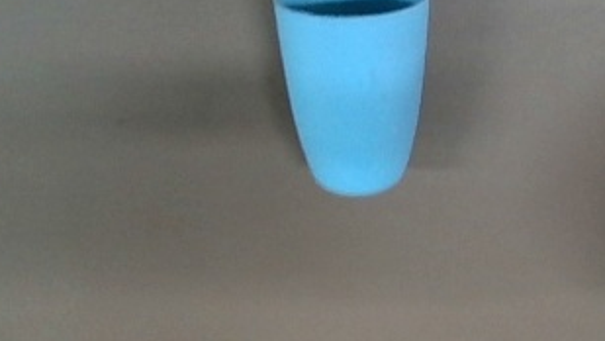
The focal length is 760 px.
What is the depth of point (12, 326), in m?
0.550
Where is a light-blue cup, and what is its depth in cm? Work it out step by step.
Position in the image: (353, 30)
Edges: (286, 84), (421, 84)
Span in pixels = 421 - 286 = 135 px
True span ≈ 6.9 cm
Depth = focal length * true span / span in pixels = 760 * 6.9 / 135 = 38.8 cm
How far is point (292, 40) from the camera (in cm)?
37.2
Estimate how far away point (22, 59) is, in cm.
45.3
